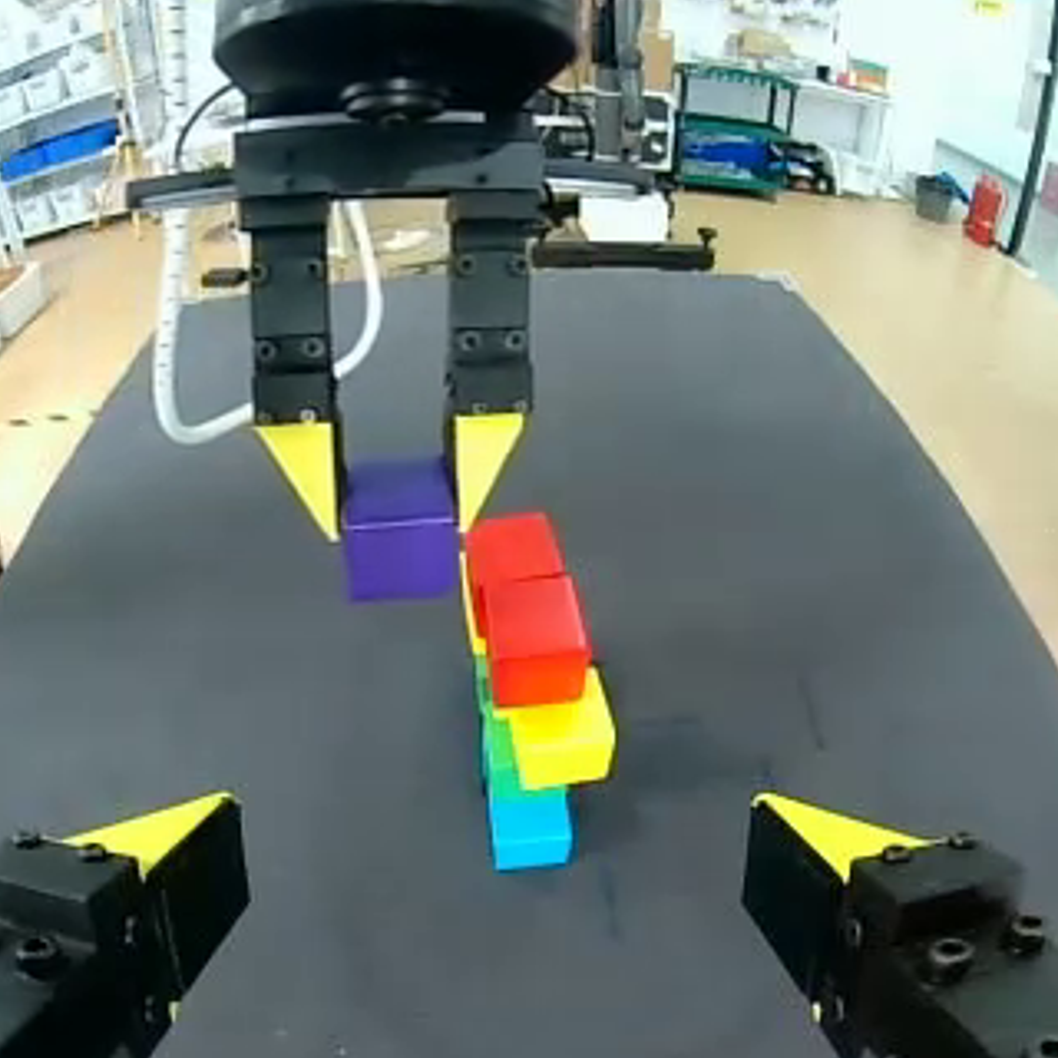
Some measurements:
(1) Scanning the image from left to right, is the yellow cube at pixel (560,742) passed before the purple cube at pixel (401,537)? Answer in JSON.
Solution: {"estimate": "no"}
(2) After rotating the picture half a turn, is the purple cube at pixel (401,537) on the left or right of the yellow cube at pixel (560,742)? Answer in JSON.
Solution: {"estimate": "right"}
